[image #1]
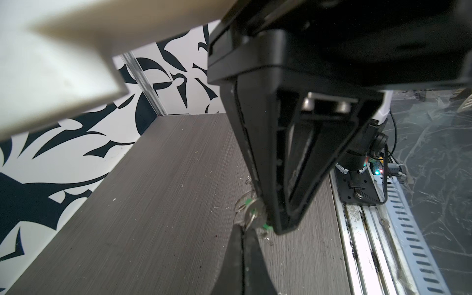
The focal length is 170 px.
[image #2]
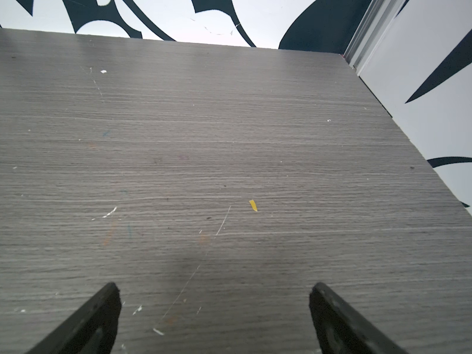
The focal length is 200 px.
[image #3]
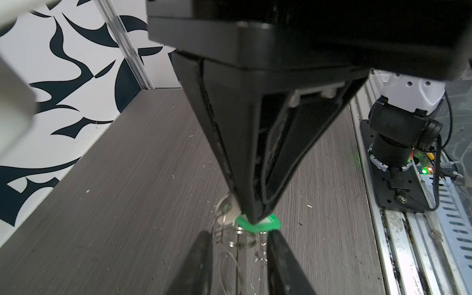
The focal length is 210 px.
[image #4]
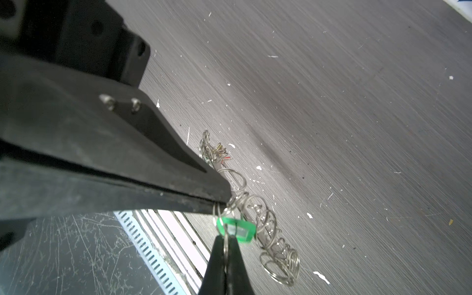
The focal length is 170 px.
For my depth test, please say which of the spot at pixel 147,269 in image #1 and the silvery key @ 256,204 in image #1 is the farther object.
spot at pixel 147,269 in image #1
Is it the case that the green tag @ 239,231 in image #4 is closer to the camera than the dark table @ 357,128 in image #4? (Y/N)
Y
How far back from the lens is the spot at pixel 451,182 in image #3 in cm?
36.8
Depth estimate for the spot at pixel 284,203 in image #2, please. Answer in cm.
18.8
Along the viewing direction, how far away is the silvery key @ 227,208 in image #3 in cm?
10.4
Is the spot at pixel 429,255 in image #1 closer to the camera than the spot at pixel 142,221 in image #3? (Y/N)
Y
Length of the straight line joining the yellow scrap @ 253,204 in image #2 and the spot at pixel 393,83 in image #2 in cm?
36.3
